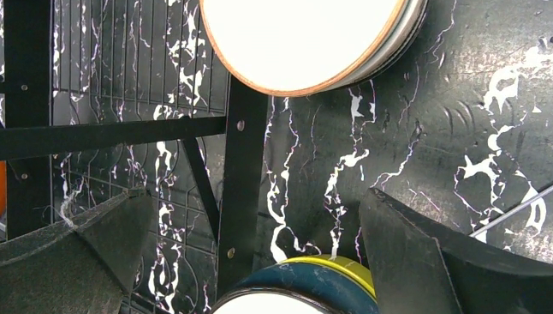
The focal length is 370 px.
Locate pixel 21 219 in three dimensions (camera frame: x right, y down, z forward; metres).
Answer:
(-0.286, 0.070, 0.411)

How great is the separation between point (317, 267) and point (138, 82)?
10.44 inches

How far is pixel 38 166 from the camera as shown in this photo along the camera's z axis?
1.354ft

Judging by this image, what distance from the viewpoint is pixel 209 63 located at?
1.080ft

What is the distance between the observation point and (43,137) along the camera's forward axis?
0.477ft

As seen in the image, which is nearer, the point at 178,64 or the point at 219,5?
the point at 219,5

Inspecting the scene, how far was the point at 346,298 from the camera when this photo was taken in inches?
7.74

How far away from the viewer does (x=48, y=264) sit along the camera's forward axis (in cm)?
8.0

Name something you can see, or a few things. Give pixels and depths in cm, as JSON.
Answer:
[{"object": "dark teal bowl", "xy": [320, 301], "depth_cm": 19.0}]

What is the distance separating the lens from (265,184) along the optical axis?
1.030ft

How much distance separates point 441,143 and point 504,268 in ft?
0.633

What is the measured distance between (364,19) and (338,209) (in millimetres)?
164

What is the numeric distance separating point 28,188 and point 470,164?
0.438 meters

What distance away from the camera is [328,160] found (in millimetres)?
284

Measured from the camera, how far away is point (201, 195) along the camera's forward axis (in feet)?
0.805

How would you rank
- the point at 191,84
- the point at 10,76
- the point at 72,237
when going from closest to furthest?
the point at 72,237 → the point at 191,84 → the point at 10,76

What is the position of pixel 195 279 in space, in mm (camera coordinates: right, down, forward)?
(-80, 120, 366)

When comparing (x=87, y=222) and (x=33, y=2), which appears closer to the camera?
(x=87, y=222)
